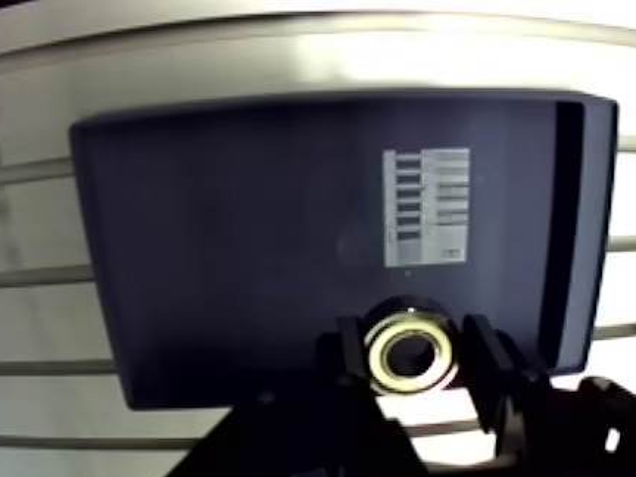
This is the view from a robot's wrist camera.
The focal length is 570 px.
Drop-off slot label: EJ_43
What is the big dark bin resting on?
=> It is resting on a pale surface with parallel grooves or slats.
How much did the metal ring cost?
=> Can't tell from the photo.
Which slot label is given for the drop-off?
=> EJ_43
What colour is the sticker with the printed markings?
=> The sticker is white with dark printing.
How wide is the white label @ <429, 208>, so I know how far to open the claw?
=> 1.4 inches
what depth is the white label @ <429, 208> at
=> 9.0 inches
